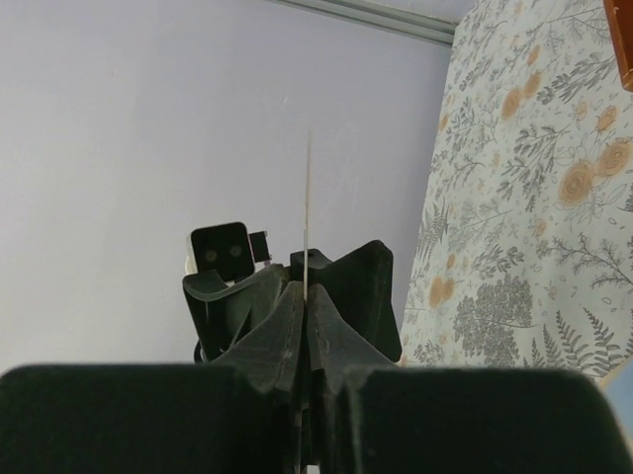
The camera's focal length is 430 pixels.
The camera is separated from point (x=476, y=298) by 19.4 inches.
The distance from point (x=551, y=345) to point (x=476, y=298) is 5.5 inches.
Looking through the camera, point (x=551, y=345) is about 13.9 inches away.
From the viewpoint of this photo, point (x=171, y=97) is 29.7 inches away.
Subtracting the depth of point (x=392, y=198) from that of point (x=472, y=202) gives -8.9 inches.
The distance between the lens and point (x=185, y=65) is 30.0 inches.
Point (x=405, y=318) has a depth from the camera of 28.1 inches.
